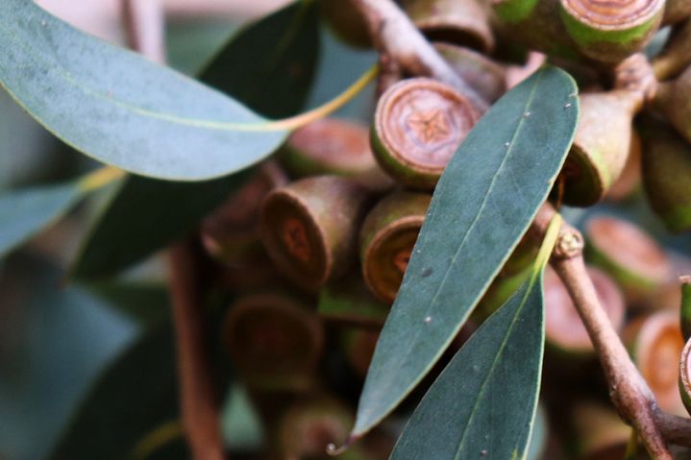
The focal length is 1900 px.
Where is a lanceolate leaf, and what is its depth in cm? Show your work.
Pixel: (470, 230)
Endpoints: (358, 433), (562, 70)
Size in the image = √((562 − 358)² + (433 − 70)²) = 416 px
Physical size ≈ 4.7 cm
Depth = focal length × physical size / size in the image = 1900 × 4.7 / 416 = 21.5 cm
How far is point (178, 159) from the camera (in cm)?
23.6
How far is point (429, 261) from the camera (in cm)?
21.4
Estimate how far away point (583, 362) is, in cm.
27.9
